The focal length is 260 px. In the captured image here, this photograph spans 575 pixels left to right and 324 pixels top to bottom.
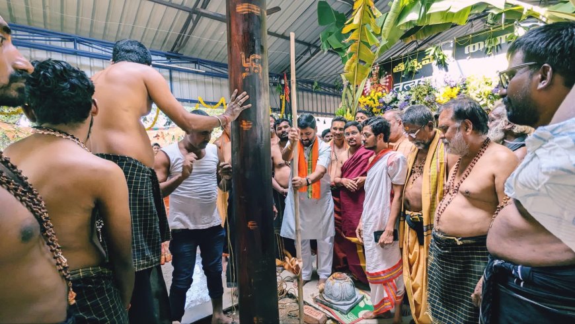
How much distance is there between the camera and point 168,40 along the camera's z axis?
8547 mm

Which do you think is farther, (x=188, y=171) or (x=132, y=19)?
(x=132, y=19)

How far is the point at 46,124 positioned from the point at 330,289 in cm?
325

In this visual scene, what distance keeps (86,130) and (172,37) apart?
8.62 meters

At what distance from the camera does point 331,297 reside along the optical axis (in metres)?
3.28

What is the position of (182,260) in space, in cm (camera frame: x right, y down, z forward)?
(-110, 104, 272)

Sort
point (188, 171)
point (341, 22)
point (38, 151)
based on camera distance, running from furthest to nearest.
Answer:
point (341, 22) → point (188, 171) → point (38, 151)

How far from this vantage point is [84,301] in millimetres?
1193

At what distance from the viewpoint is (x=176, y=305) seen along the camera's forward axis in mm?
2637

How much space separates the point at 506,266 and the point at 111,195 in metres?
2.02

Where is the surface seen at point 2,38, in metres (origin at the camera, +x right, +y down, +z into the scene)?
(-1.16, -0.50, 1.05)

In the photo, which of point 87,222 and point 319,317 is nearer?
point 87,222

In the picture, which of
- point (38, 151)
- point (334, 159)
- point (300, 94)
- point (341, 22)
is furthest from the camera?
point (300, 94)

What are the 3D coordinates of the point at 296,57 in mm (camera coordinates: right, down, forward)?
(384, -4507, 11117)

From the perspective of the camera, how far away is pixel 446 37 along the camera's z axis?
12047 millimetres

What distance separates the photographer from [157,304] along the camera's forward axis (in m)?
2.04

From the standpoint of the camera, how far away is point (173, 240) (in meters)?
2.81

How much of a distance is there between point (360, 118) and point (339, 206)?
1996 millimetres

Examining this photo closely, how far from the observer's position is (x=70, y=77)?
3.86 ft

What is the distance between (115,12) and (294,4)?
5.14m

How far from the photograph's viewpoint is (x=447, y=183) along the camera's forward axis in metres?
2.31

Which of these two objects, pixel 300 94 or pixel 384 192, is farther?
pixel 300 94

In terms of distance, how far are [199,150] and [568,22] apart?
2873mm
